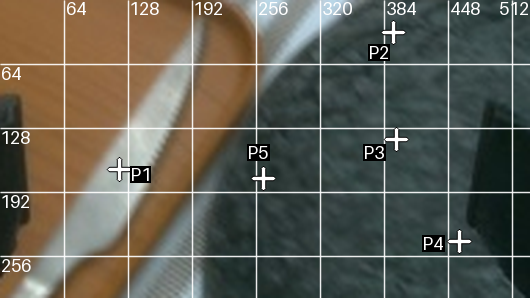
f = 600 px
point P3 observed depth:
19.9 cm
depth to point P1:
21.1 cm
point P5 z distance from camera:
18.8 cm
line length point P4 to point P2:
7.1 cm
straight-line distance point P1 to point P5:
5.5 cm
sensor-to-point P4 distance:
18.7 cm
